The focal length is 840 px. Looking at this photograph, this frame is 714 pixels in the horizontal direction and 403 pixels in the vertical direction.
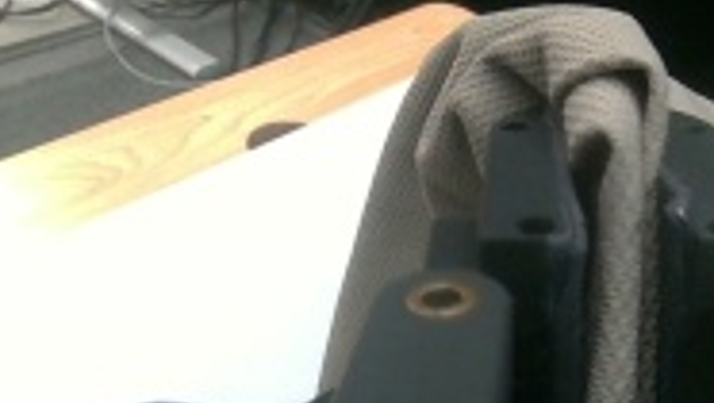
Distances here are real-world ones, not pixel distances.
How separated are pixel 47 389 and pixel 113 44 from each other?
5.571 ft

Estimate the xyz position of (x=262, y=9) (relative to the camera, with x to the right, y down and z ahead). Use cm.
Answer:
(-20.8, -45.4, 211.1)

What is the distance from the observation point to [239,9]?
2117mm

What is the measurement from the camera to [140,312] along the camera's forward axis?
0.393 m

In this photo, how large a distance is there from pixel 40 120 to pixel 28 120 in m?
0.019

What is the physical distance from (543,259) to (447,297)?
11mm

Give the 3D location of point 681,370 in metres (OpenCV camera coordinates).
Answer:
(0.035, 0.018, 0.084)

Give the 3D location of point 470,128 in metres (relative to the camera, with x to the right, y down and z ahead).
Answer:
(0.015, -0.010, 0.111)

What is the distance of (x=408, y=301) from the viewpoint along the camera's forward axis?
0.259 ft

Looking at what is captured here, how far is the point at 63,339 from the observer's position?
1.241 feet

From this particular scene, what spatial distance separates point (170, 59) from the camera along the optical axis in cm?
190.4

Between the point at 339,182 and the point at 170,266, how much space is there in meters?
0.106

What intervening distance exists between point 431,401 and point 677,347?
34 mm

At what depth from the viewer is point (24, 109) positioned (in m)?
1.739

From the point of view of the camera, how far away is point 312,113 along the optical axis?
22.52 inches

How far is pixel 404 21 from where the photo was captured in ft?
2.303

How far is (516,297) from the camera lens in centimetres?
8.3

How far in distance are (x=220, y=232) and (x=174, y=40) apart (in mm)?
1591
